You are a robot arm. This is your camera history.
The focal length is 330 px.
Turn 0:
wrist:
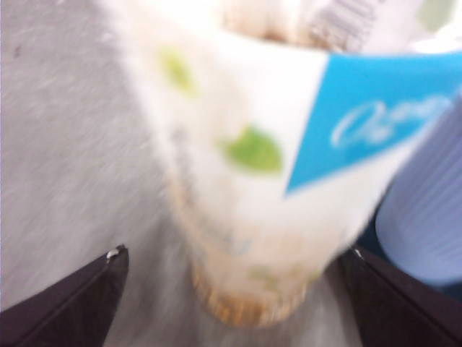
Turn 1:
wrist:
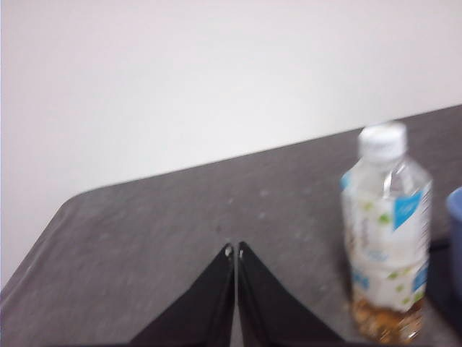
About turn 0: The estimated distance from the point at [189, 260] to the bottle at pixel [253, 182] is 14.3cm.
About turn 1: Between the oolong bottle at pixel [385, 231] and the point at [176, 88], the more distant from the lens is the point at [176, 88].
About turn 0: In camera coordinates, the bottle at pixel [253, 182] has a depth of 7.0cm.
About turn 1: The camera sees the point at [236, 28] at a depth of 66.0cm.
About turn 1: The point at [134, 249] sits 53.3cm from the camera.
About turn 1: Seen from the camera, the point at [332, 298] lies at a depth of 37.5cm.
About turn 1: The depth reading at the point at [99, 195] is 74.8cm.
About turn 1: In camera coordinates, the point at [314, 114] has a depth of 75.5cm.
